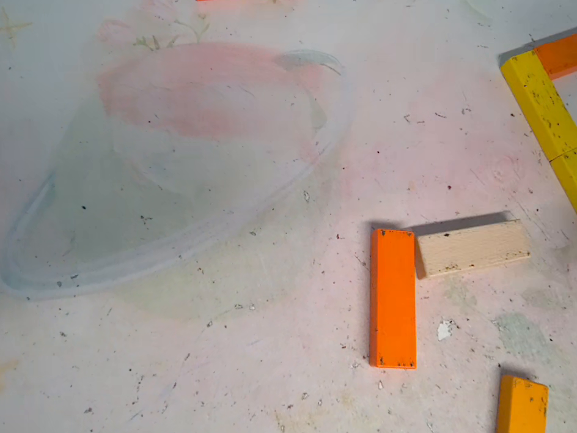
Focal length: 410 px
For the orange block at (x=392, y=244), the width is 3cm.
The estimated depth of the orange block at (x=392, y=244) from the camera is 29cm.
